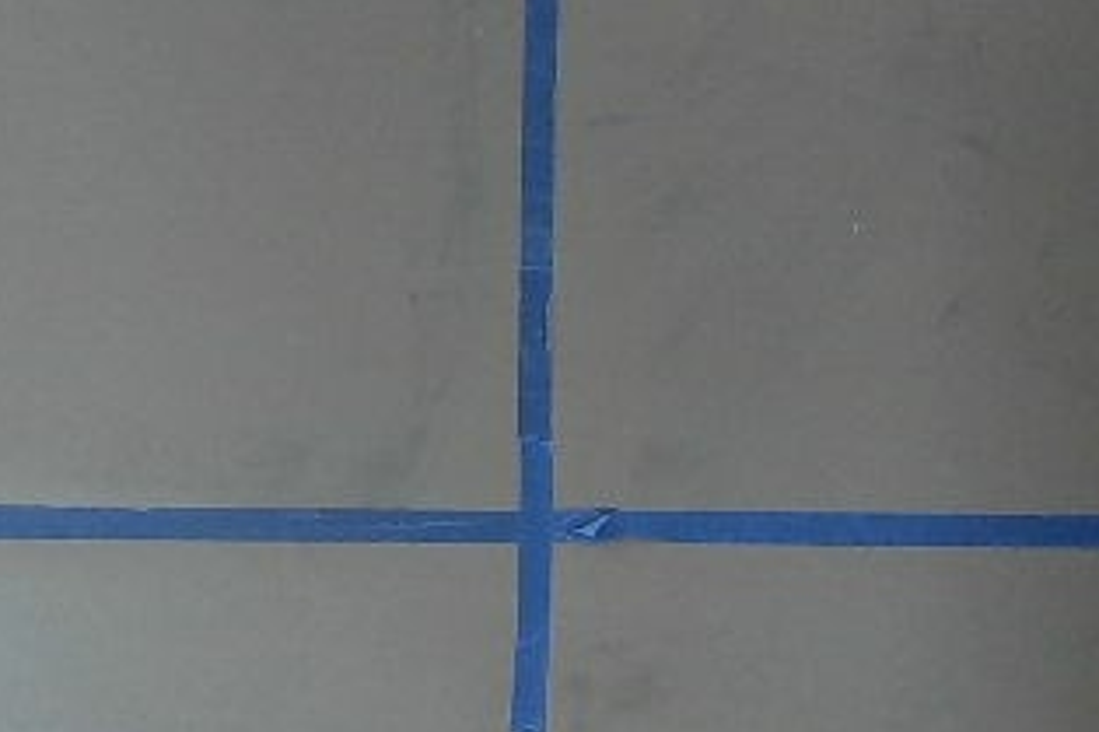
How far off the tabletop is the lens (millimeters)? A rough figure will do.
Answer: 484 mm
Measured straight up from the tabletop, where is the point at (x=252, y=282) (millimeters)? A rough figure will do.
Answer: 0 mm
